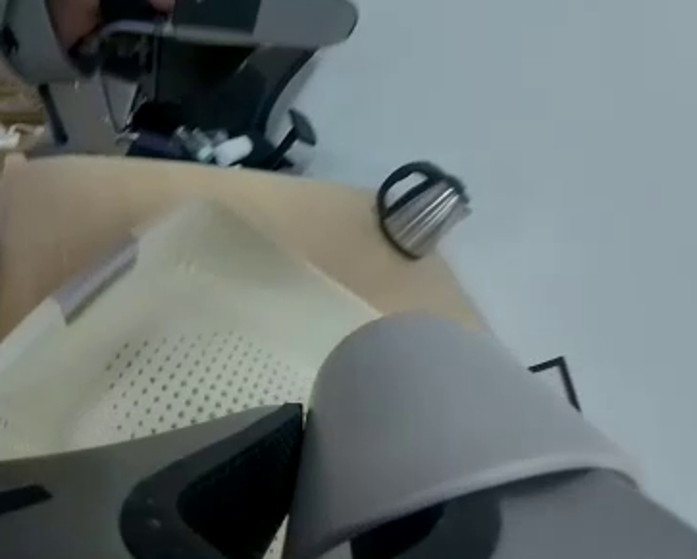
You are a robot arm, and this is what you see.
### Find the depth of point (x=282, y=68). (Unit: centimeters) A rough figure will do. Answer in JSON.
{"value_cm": 102}

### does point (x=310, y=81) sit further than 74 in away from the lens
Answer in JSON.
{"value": false}

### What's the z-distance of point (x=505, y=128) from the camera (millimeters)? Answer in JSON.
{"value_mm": 749}

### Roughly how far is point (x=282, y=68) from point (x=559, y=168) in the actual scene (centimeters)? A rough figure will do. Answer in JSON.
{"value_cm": 107}

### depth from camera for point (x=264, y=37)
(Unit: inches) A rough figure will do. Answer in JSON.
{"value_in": 4}

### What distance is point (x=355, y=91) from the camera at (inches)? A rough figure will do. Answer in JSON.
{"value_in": 40}

